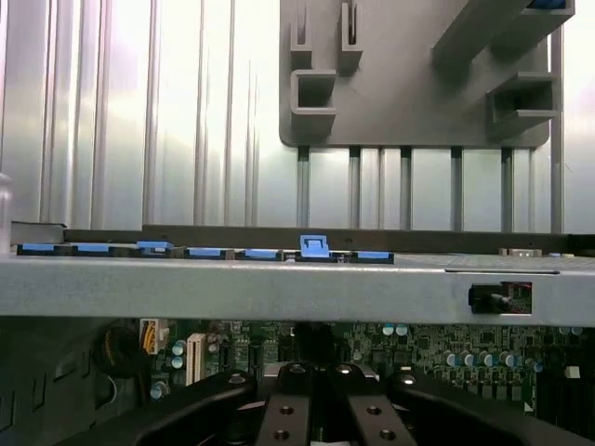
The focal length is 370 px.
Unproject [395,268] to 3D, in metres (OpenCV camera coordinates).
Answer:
(0.030, 0.013, 0.112)

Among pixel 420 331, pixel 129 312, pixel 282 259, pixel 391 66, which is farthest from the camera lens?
pixel 391 66

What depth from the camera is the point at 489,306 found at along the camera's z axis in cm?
11.1

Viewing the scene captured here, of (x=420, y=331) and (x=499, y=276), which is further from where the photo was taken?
(x=420, y=331)

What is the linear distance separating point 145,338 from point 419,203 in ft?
0.709

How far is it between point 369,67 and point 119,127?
19.7cm

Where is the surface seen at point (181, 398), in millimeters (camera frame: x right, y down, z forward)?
(-29, 43, 92)

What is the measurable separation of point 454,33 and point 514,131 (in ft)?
0.285

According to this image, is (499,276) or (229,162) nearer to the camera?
(499,276)

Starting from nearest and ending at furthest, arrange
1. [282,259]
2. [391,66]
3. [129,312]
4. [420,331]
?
[129,312], [282,259], [420,331], [391,66]

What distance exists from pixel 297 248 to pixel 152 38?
0.197 meters

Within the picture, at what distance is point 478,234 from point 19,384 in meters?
0.279

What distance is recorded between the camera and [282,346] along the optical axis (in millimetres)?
258

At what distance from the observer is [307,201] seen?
0.922ft

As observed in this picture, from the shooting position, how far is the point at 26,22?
0.909 feet

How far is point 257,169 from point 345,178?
2.67 inches

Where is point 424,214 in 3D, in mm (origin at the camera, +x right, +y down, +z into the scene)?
(98, -10, 281)

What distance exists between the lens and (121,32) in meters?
0.280

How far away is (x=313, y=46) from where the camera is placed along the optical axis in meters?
0.278

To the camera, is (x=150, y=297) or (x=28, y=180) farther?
(x=28, y=180)

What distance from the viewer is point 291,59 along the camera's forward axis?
26.2 cm

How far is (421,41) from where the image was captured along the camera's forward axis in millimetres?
281

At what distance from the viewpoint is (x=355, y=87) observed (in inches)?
10.98
